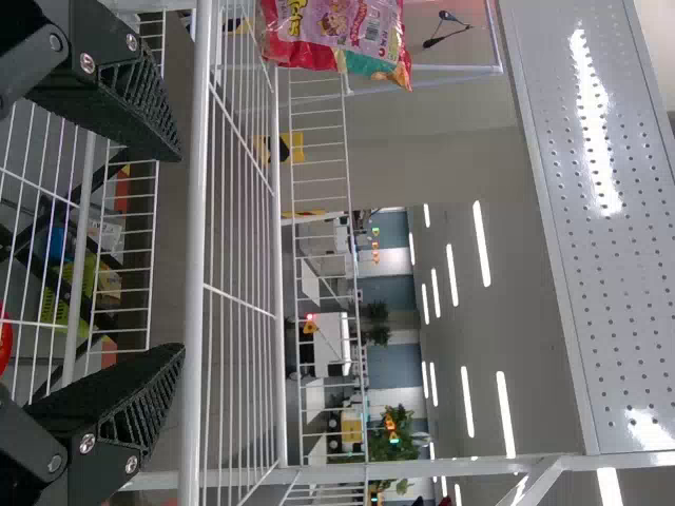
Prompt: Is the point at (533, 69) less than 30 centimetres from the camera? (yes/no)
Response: No.

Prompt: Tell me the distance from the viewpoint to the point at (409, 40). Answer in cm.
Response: 180 centimetres.

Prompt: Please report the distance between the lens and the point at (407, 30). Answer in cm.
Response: The point at (407, 30) sits about 181 centimetres away.

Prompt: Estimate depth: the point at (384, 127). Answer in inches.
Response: 67 inches.

